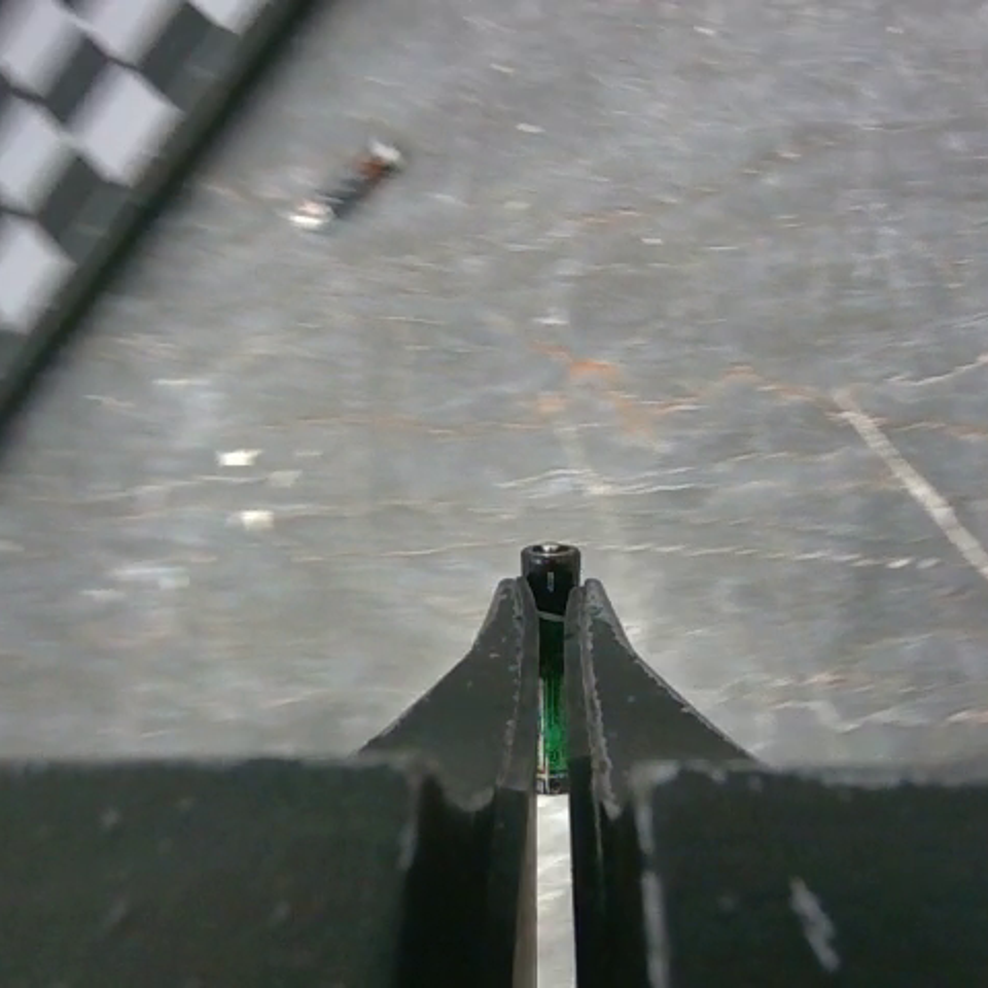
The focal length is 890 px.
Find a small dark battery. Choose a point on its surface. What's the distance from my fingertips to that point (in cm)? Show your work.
Where the fingertips would meet: pixel (556, 597), depth ≈ 15.0 cm
Small dark battery: pixel (379, 163), depth ≈ 31.5 cm
Forward = object depth - fingertip depth = 31.5 - 15.0 = 16.5 cm
Right of the fingertips ≈ -6.4 cm
Down from the fingertips ≈ -13.5 cm
Distance = √(forward² + right² + down²) = √(16.5² + (-6.4)² + (-13.5)²) = 22.3 cm
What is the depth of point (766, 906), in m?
0.03
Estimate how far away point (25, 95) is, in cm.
36.0
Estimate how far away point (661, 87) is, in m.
0.28
